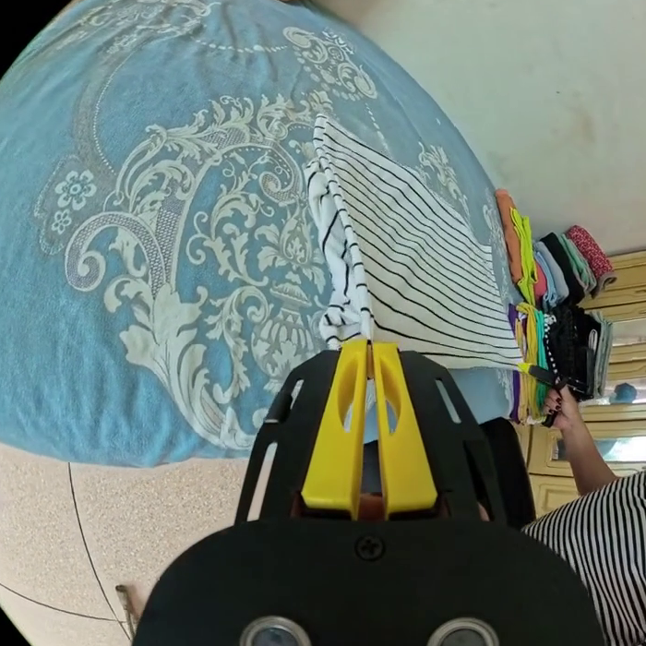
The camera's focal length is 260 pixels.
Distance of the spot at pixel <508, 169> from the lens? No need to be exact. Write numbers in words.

Ninety-eight centimetres.

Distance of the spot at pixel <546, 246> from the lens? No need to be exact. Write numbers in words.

One hundred twenty-one centimetres.

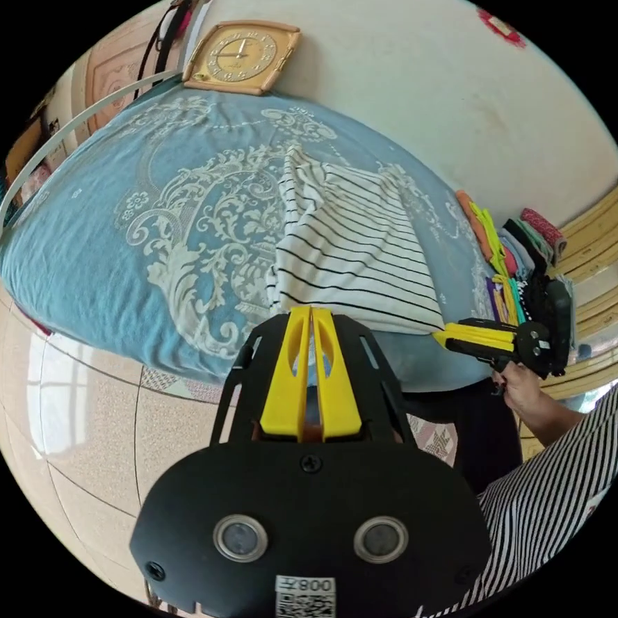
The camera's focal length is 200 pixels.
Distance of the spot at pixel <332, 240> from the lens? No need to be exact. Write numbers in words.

Thirty-two centimetres.

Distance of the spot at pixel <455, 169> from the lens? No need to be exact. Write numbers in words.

Eighty-three centimetres.

